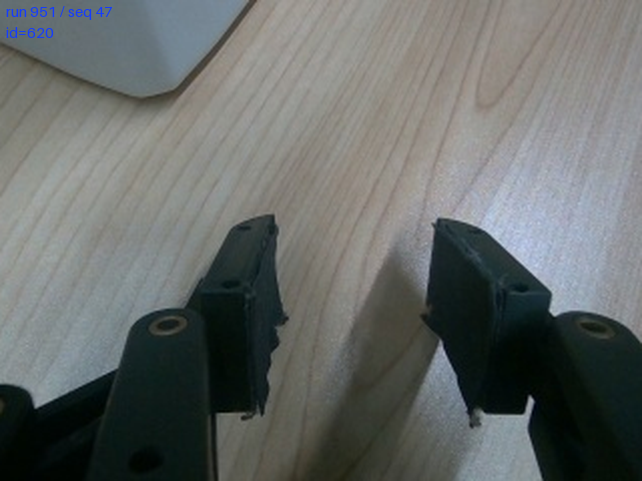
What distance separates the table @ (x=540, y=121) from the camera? 132 millimetres.
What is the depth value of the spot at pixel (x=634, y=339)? 64 millimetres.
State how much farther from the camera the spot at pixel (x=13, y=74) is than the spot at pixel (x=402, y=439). 26 millimetres.
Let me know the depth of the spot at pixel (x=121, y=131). 122 millimetres.
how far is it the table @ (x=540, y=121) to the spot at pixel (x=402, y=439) 100 millimetres.
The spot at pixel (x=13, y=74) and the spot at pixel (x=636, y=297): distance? 185 millimetres.
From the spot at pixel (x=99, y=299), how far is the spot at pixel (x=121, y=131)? 48 millimetres.
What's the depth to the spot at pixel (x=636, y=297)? 115 millimetres.
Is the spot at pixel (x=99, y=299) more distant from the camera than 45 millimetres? Yes.
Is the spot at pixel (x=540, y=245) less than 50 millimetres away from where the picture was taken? No.
